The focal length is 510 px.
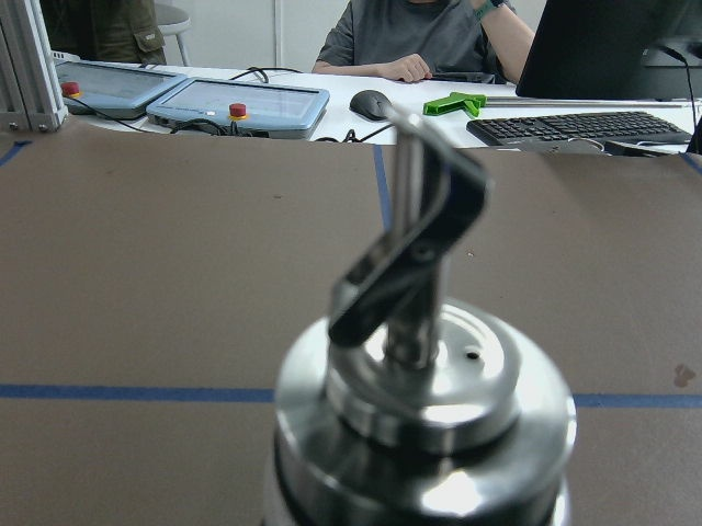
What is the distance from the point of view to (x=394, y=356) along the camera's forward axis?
154 mm

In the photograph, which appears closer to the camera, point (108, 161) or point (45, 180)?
point (45, 180)

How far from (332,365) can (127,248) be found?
31.8cm

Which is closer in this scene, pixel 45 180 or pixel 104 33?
pixel 45 180

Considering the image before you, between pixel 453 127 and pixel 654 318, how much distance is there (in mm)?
676

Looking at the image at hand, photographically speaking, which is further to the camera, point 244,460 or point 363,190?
point 363,190

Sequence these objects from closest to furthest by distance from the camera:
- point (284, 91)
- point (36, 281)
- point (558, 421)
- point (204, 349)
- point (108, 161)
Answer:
point (558, 421)
point (204, 349)
point (36, 281)
point (108, 161)
point (284, 91)

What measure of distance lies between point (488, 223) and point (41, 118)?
0.506 meters

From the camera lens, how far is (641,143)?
3.180ft

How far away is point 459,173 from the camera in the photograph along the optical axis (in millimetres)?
123

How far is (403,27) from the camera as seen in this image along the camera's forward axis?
4.457ft

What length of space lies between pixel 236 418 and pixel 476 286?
214 millimetres

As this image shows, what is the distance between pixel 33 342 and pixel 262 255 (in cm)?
17.2

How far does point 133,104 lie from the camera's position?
35.55 inches

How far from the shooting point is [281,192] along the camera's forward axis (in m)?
0.515

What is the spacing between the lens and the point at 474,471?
0.456 feet

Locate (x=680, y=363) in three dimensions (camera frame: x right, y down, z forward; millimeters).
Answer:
(227, 71, 350)

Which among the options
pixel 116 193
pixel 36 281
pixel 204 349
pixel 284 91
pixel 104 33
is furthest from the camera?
pixel 104 33

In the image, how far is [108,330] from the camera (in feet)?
1.110

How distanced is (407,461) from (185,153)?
1.682 ft

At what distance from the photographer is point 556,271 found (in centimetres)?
43.3

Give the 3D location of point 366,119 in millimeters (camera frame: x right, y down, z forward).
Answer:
(29, -279, 1001)

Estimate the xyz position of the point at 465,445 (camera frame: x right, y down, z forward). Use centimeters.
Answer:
(3.1, 5.1, 14.1)
